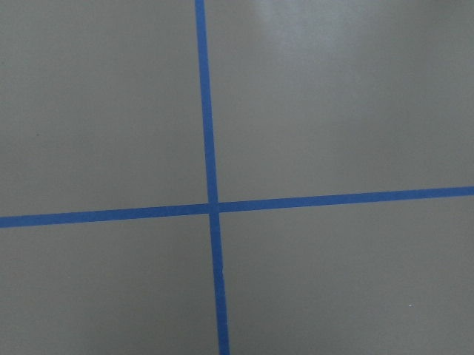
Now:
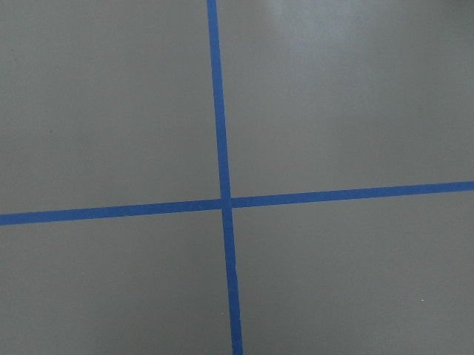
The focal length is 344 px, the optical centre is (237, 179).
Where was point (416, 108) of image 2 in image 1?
[404, 113]
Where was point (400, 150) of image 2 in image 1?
[387, 155]
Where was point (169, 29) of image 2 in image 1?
[157, 34]
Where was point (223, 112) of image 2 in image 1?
[211, 117]
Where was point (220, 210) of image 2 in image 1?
[207, 214]
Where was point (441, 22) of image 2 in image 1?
[429, 28]
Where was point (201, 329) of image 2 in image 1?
[188, 334]
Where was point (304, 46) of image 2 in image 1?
[292, 51]
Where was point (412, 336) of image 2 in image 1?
[400, 341]
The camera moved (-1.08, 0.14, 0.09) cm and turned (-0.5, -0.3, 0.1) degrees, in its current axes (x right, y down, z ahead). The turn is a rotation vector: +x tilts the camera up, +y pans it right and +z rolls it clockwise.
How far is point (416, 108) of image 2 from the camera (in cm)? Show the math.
Match in image 1: (404, 113)
Lens distortion: small
Without the rotation = (404, 113) rotated by (0.5, 0.3, -0.1) degrees = (406, 109)
Shift in x = 406 - 416 = -10 px
Pixels from centre = 406 - 237 = 169 px
Depth = (focal length * move right - pixels from centre * move ahead) / shift = (344 * (-1.08) - 169 * 0.09) / (-10) = (-371.52 - 15.21) / (-10) = -386.73 / (-10) = 38.7 cm
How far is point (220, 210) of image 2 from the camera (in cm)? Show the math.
Match in image 1: (207, 214)
Lens distortion: small
Without the rotation = (207, 214) rotated by (0.5, 0.3, -0.1) degrees = (209, 211)
Shift in x = 209 - 220 = -11 px
Pixels from centre = 209 - 237 = -28 px
Depth = (focal length * move right - pixels from centre * move ahead) / shift = (344 * (-1.08) - (-28) * 0.09) / (-11) = (-371.52 - (-2.52)) / (-11) = -369 / (-11) = 33.5 cm
